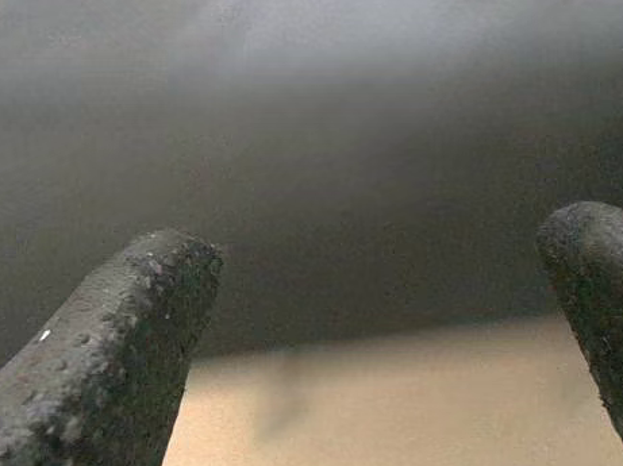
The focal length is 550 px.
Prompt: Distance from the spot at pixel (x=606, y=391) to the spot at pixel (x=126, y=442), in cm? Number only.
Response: 6.8

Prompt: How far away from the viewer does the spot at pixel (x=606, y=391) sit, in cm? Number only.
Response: 8.2

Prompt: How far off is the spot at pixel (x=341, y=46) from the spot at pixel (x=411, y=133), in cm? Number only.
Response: 4.5

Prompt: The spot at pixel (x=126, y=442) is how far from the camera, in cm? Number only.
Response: 6.8

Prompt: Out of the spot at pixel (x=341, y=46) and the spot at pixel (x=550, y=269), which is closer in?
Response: spot at pixel (x=550, y=269)

